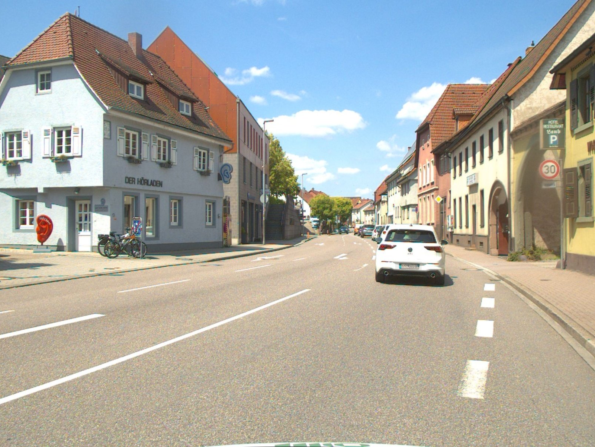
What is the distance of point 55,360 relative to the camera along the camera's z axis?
6.53m

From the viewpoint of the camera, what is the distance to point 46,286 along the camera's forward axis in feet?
51.5

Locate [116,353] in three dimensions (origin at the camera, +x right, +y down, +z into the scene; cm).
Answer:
(-210, 143, 693)

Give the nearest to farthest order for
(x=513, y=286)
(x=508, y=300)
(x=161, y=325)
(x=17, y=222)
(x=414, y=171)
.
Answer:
(x=161, y=325) < (x=508, y=300) < (x=513, y=286) < (x=17, y=222) < (x=414, y=171)

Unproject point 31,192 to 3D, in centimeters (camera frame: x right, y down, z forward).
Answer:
(-1171, -131, 2631)

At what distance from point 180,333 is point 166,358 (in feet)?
4.53

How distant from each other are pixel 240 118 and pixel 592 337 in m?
35.6

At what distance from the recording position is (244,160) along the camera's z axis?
44.2 m

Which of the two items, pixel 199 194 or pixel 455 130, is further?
pixel 455 130

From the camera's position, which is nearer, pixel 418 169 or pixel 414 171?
pixel 418 169

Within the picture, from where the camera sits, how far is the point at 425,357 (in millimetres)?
7087

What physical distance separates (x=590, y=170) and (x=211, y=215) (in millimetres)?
21220

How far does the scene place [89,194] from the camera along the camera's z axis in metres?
25.5

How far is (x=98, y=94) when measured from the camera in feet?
80.3

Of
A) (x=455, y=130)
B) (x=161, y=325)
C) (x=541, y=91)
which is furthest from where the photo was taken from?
(x=455, y=130)

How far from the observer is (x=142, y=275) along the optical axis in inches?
723

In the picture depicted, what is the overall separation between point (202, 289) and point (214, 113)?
97.8 feet

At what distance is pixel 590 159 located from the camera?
1660cm

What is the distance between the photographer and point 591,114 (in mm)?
16382

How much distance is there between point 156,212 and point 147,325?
20.1m

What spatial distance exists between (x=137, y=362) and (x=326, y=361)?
2099 mm

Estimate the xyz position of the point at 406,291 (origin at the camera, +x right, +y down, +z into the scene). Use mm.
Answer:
(2449, 1461, 13505)

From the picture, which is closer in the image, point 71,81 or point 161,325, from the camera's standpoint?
point 161,325
